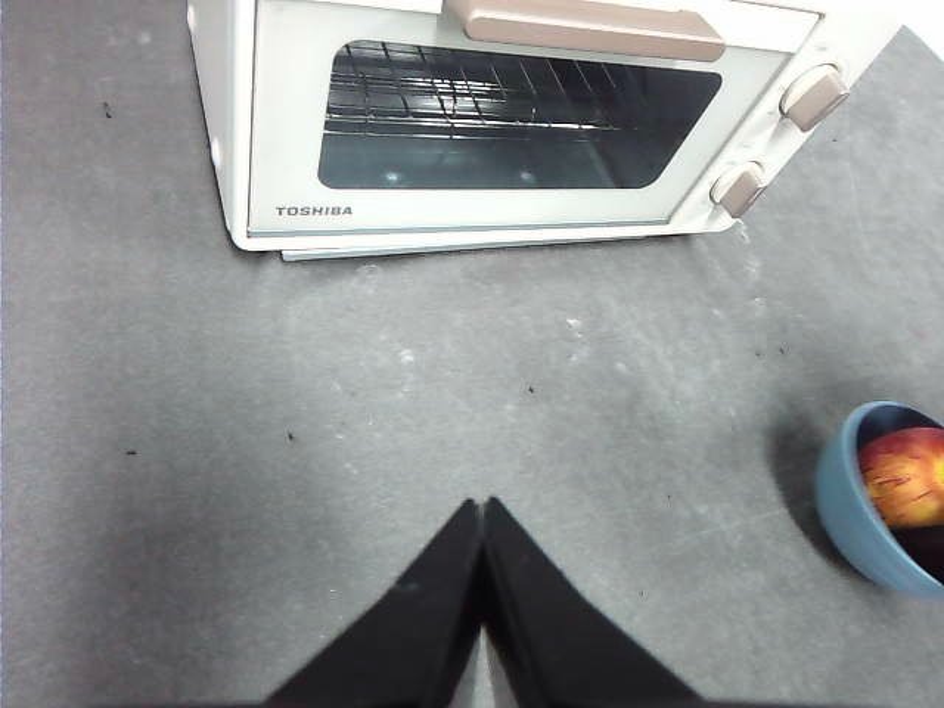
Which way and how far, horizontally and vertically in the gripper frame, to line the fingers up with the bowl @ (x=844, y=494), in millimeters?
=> right 205 millimeters / down 139 millimeters
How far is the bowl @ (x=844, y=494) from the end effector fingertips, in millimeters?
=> approx. 336 millimeters
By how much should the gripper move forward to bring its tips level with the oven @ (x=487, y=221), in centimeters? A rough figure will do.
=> approx. 32 centimeters
